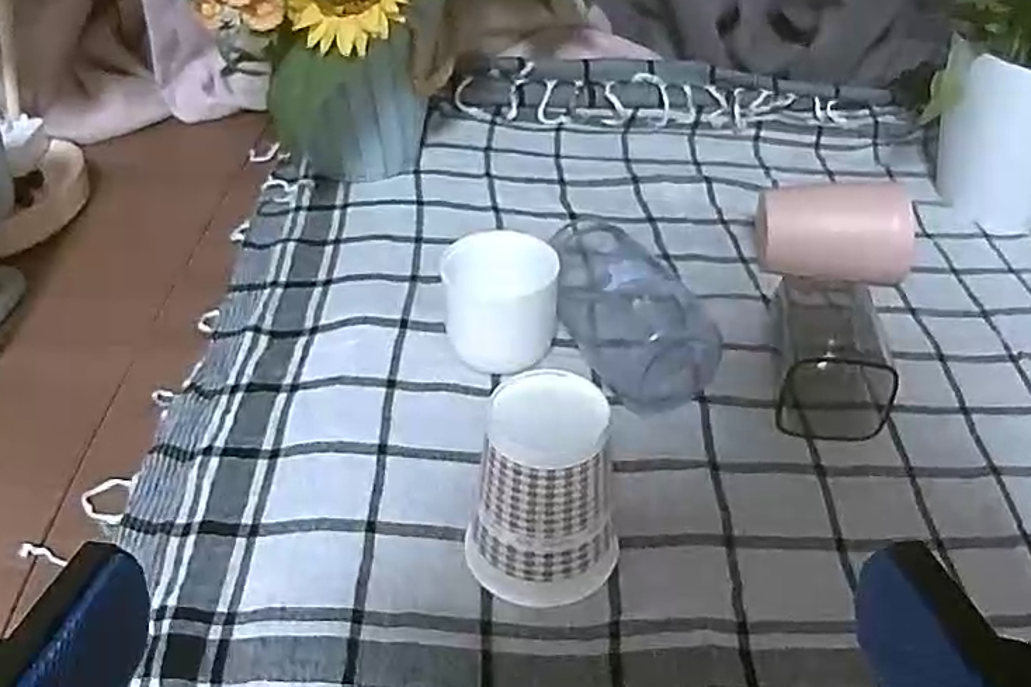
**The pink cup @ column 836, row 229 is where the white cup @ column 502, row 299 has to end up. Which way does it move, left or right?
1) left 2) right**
2

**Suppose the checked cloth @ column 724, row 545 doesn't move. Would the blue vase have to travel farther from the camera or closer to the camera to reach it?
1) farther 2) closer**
2

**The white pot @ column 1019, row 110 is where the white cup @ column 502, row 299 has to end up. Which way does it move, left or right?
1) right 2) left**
1

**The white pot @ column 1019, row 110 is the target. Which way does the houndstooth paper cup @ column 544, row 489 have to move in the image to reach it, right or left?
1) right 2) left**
1

